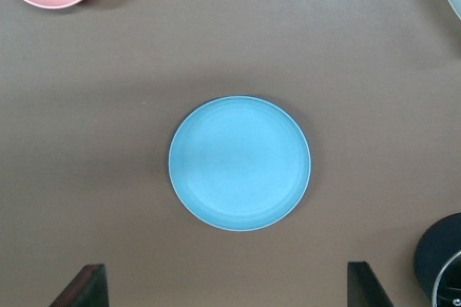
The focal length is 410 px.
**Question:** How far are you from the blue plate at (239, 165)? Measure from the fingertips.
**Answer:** 43.1 centimetres

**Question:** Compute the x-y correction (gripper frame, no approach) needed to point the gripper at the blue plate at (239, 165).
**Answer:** 0.8 centimetres left, then 5.6 centimetres down

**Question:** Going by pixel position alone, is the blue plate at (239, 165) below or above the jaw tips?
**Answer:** above

